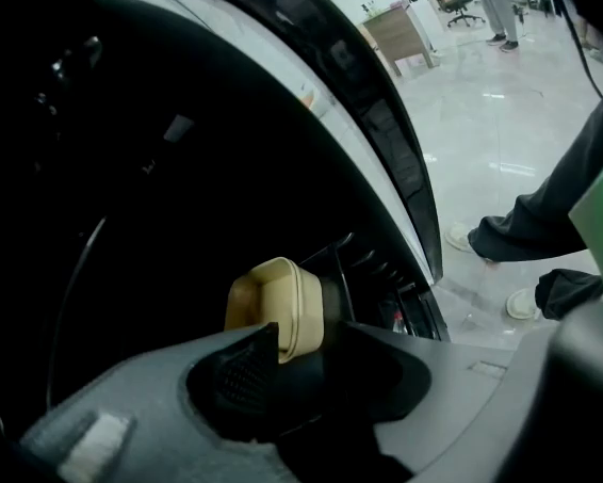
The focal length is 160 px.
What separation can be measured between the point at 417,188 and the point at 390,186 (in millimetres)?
45

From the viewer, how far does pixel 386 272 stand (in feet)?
1.052

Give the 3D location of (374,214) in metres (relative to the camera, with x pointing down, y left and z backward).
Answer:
(-0.033, -0.088, -0.183)

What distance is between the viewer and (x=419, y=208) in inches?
7.79

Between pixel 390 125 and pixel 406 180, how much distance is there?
72 mm

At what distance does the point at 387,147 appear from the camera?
126 millimetres

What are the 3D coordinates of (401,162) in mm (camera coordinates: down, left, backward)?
(-81, -102, -140)

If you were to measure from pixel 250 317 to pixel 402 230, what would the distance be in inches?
10.53

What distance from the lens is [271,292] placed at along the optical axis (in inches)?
8.73

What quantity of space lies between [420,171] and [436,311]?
2.130ft

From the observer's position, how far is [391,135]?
11.8 centimetres

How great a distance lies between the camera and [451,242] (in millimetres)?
580

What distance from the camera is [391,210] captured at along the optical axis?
18.5 cm

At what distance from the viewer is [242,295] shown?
238 millimetres

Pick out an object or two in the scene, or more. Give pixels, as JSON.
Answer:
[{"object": "beige container", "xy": [273, 301]}]
